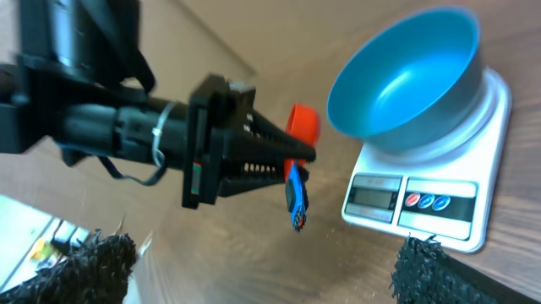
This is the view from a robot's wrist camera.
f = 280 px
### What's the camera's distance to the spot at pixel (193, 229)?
69.1 cm

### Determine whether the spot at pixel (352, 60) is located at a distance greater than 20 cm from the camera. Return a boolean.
true

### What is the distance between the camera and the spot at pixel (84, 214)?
80.4 cm

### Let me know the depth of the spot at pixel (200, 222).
68.3 cm

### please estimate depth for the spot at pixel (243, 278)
45.0 cm

